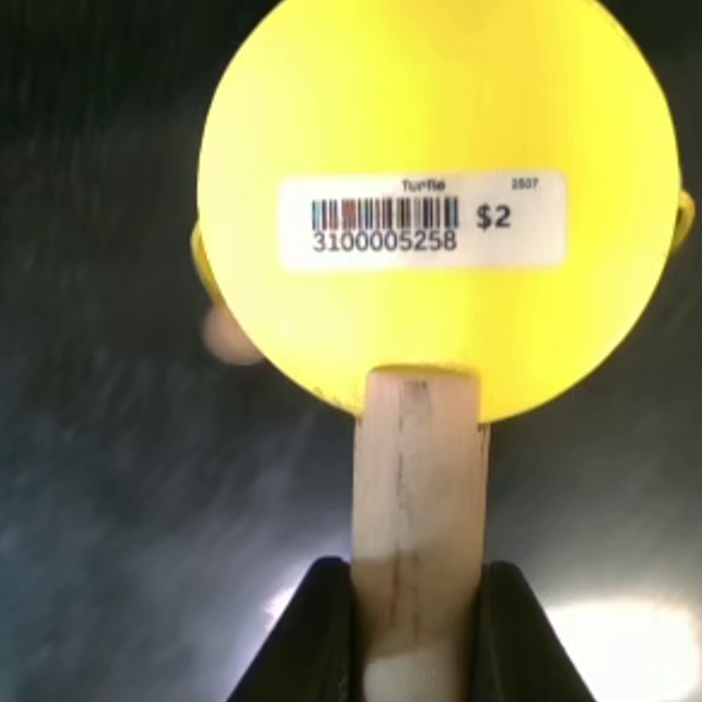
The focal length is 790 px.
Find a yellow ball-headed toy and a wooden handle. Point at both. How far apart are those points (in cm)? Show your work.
Yellow ball-headed toy: pixel (436, 90), depth ≈ 8.5 cm
Wooden handle: pixel (421, 472), depth ≈ 8.5 cm
Difference across the image ≈ 4.1 cm
Depth difference = 8.5 − 8.5 = 0.0 cm
Distance = √(difference across the image² + depth difference²) = √(4.1² + 0.0²) = 4.1 cm
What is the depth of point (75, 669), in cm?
22.2
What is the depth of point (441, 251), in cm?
8.6
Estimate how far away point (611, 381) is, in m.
0.22
